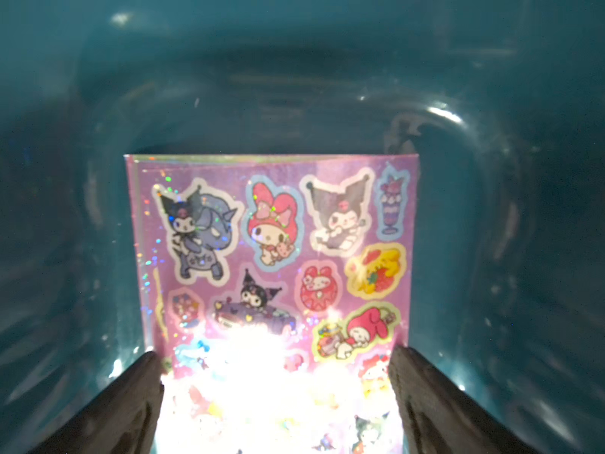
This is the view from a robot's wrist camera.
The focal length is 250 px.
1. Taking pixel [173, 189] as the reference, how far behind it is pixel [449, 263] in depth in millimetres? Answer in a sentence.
Pixel [449, 263] sits 20 millimeters further back.
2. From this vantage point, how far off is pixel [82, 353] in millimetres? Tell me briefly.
Around 82 millimeters.
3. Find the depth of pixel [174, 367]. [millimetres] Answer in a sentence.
Its depth is about 85 millimeters.
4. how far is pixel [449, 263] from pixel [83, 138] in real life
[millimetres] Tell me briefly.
About 120 millimeters apart.
